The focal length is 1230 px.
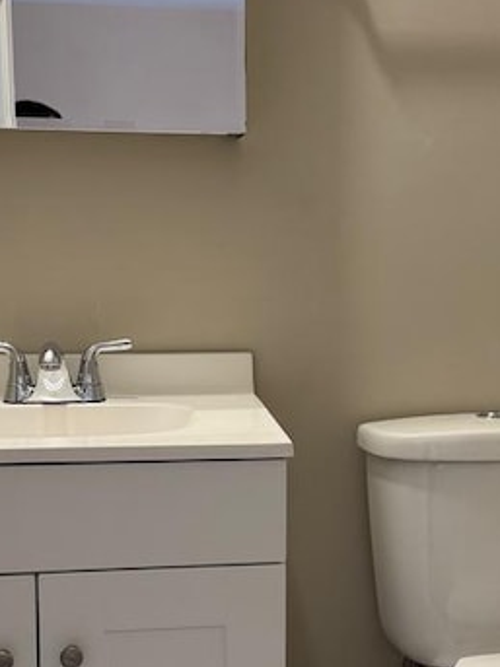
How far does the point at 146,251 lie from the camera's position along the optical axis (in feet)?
6.19

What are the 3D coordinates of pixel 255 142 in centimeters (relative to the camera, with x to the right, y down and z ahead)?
(1, -29, 189)

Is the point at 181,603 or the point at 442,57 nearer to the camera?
the point at 181,603

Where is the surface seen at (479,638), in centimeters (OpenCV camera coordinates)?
(34, 45, 178)

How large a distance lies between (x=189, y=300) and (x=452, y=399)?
17.5 inches

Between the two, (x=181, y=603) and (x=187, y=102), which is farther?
(x=187, y=102)

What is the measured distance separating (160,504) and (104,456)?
0.30 ft

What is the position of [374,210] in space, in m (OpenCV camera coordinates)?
(0.19, -0.19, 1.92)

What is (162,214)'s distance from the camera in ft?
6.18

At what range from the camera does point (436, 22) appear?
6.26 feet

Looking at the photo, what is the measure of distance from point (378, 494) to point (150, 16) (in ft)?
2.53

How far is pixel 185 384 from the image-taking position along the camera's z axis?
189cm

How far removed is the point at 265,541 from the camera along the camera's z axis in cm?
150

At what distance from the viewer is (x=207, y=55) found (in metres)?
1.83

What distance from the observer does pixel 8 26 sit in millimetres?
1800

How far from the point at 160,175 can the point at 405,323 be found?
0.44 metres

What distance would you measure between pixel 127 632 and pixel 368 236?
2.45 ft

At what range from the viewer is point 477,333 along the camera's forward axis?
1948mm

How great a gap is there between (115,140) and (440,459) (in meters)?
0.67

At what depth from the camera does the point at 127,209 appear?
1.88 metres
